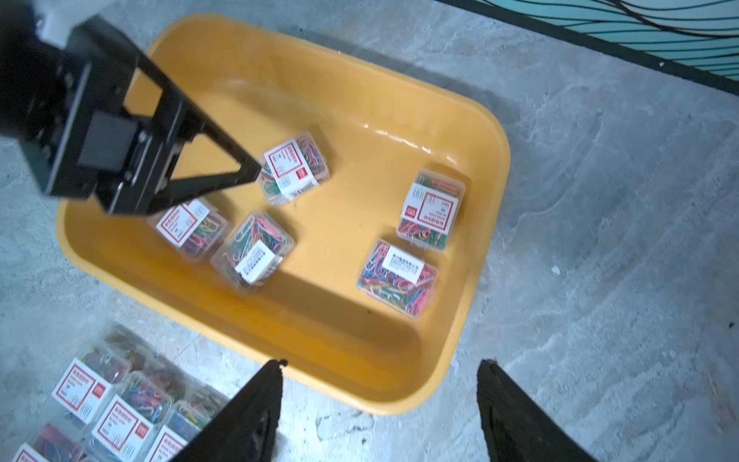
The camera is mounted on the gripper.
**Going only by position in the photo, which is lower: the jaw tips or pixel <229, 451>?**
pixel <229, 451>

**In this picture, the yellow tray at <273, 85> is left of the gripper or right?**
left

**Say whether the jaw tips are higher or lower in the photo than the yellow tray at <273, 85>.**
lower

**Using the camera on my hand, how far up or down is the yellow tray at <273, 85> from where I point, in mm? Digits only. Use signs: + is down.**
-92

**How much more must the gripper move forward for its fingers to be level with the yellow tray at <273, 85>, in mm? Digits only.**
288

